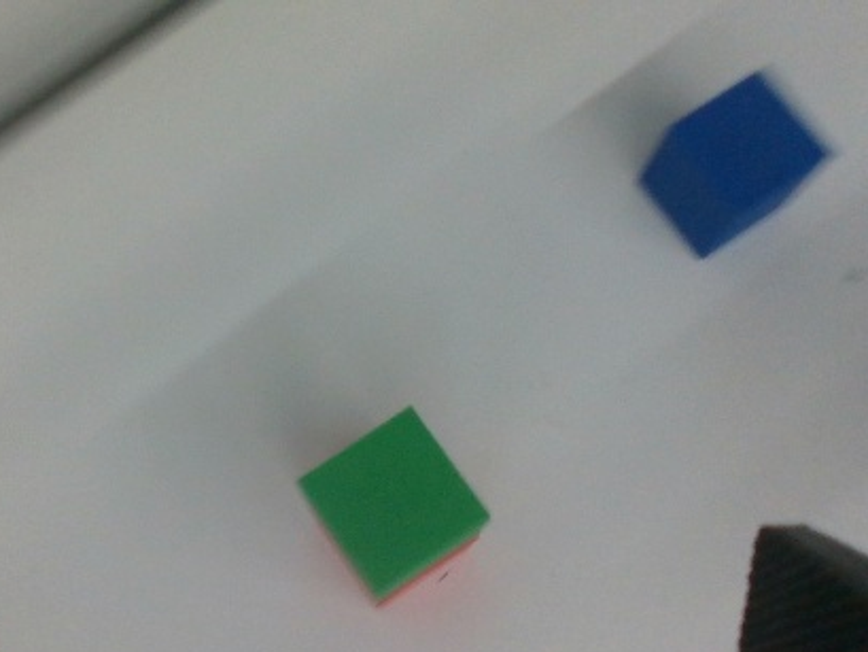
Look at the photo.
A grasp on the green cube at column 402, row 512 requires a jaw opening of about 0.046 m.
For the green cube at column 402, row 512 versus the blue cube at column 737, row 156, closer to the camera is the green cube.
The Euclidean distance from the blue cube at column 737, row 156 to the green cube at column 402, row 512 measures 0.226 m.
